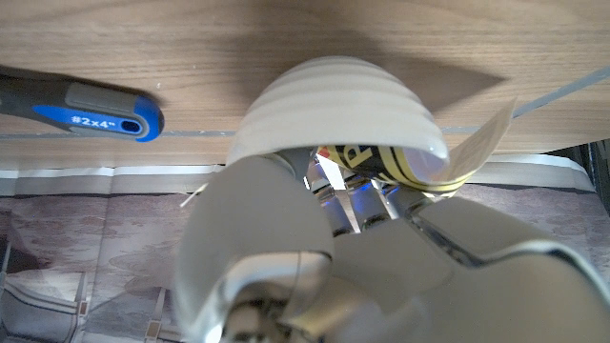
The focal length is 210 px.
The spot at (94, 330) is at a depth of 40.0 centimetres.
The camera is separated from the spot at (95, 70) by 13.9 centimetres.
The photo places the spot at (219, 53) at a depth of 12.5 centimetres.
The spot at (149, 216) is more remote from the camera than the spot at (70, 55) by 31.1 centimetres.
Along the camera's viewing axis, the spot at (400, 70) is 14.2 centimetres out.
